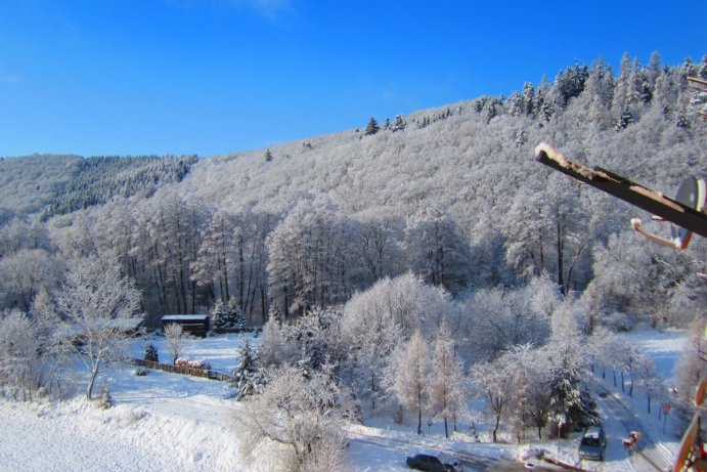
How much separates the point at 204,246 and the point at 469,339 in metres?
27.6

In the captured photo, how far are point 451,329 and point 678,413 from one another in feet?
48.7

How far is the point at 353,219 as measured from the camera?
5034 centimetres

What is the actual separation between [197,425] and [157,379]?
9.02 m

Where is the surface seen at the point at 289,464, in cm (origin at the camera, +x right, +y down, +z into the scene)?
(-298, 1056, 2098)

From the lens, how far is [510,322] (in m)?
33.1

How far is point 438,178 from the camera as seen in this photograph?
255 ft

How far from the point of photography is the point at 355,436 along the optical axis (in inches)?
952

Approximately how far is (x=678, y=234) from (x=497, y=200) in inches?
2445

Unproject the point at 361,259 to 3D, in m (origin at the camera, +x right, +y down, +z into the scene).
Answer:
(0.85, 2.46, 47.31)

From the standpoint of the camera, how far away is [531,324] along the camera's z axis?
3362 centimetres

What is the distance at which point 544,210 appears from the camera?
142 feet

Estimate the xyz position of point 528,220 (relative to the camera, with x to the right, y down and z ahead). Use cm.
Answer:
(1700, -149, 4406)

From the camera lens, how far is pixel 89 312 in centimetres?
3275

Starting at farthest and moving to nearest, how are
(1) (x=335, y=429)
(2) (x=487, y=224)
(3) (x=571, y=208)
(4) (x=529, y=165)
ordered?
(4) (x=529, y=165)
(2) (x=487, y=224)
(3) (x=571, y=208)
(1) (x=335, y=429)

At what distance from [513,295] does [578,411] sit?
11873mm

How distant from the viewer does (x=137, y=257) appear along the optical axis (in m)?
49.4

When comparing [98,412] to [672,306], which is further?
[672,306]

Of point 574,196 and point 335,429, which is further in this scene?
point 574,196

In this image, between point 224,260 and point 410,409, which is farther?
point 224,260

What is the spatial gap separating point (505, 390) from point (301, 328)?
1354 cm

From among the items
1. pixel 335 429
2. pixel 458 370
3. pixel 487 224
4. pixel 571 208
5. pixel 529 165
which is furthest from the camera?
pixel 529 165

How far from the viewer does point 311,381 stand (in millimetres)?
23922
